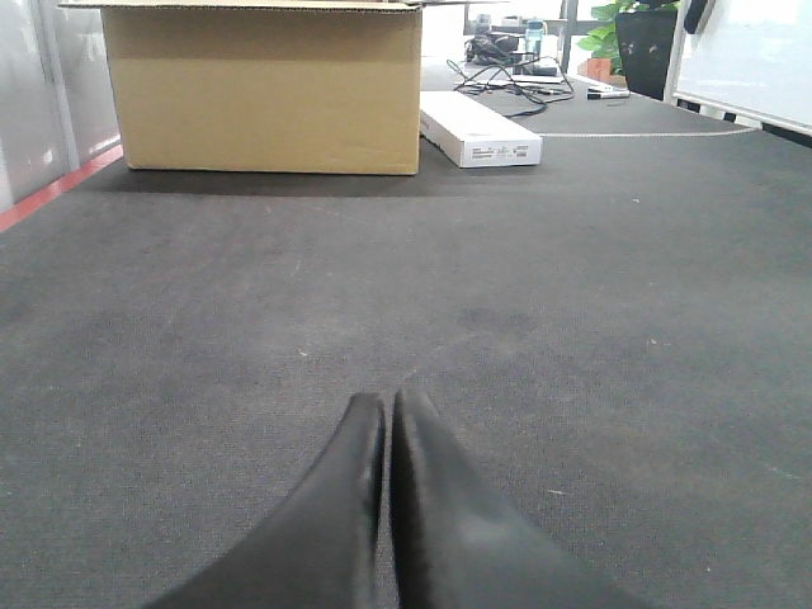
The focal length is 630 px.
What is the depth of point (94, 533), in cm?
31.9
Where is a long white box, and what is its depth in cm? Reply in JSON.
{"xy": [481, 130], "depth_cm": 109.2}
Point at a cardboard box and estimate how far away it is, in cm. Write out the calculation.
Pixel: (260, 86)
Endpoints: (112, 88), (419, 88)
Size in the image = 419 − 112 = 307 px
Real size ≈ 44.8 cm
Distance from the camera = focal length × real size ÷ size in the image = 630 × 44.8 ÷ 307 = 91.9 cm
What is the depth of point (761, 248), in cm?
70.5
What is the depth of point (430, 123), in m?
1.192
